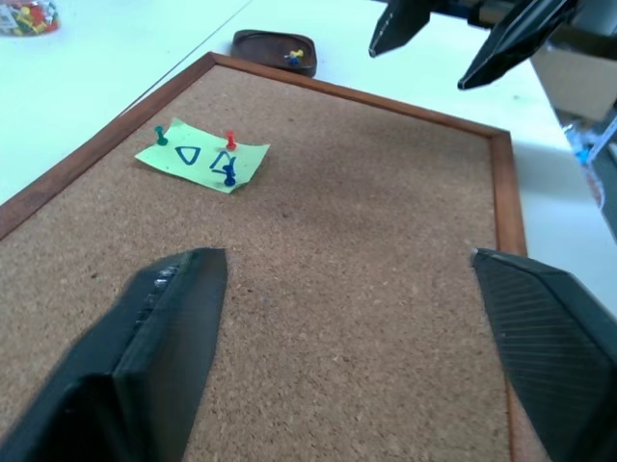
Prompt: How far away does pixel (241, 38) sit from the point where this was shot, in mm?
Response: 410 millimeters

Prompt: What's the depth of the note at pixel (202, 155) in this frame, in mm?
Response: 262 millimeters

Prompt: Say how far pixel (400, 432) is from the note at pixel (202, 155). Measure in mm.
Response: 205 millimeters

